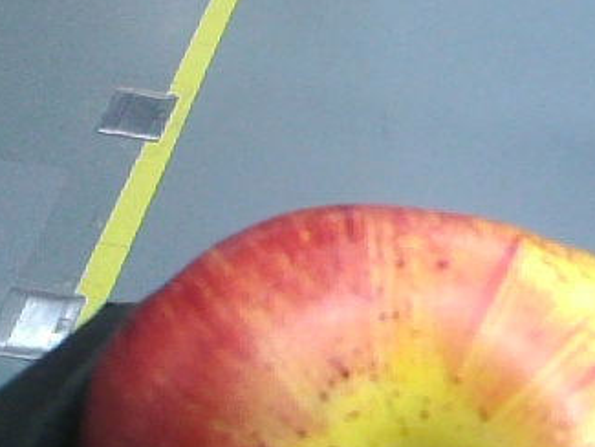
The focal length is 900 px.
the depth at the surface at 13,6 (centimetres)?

191.9

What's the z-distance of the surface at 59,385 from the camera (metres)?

0.101

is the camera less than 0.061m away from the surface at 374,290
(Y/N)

N

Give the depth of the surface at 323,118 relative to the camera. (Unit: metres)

1.682

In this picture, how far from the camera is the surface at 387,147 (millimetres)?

1628

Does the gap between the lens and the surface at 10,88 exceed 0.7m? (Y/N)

Y

